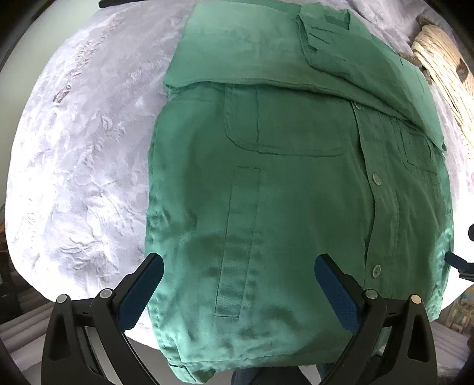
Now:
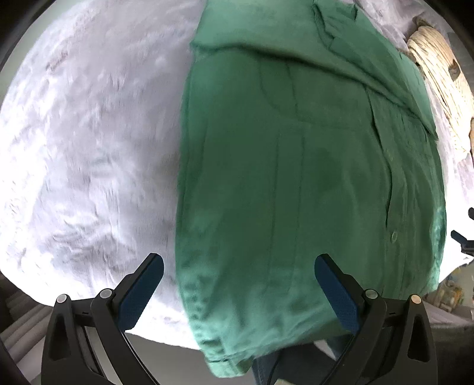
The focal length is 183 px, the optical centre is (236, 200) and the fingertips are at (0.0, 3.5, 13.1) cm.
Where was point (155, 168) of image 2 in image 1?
[132, 203]
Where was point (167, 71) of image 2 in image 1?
[144, 114]
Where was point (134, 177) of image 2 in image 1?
[117, 209]
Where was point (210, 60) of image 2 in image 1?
[179, 99]
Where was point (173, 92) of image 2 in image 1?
[146, 135]
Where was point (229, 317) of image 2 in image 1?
[181, 331]
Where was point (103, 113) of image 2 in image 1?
[95, 152]
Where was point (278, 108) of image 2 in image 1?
[238, 143]
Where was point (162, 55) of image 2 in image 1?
[141, 96]
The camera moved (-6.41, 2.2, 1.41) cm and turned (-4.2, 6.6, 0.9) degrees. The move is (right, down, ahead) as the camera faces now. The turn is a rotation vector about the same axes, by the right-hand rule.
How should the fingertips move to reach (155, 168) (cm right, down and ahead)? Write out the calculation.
In image 1: (132, 203)
Lens distortion: too large to triangulate
Depth by eye ~ 15.4 cm
Right of the camera ~ -7.5 cm
Down from the camera ~ -2.9 cm
From the fingertips = (right, down, depth) - fingertips = (-7.5, -2.9, 15.4) - (0.0, 3.5, 13.1) = (-7.5, -6.4, 2.3) cm
Is that point where the fingertips would close? no
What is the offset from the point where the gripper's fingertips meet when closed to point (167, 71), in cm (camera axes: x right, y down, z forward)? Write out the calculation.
In image 1: (144, 114)
Lens distortion: too large to triangulate
Depth by eye ~ 15.4 cm
Right of the camera ~ -7.6 cm
Down from the camera ~ -14.1 cm
From the fingertips = (right, down, depth) - fingertips = (-7.6, -14.1, 15.4) - (0.0, 3.5, 13.1) = (-7.6, -17.6, 2.3) cm
Is that point where the fingertips would close? no
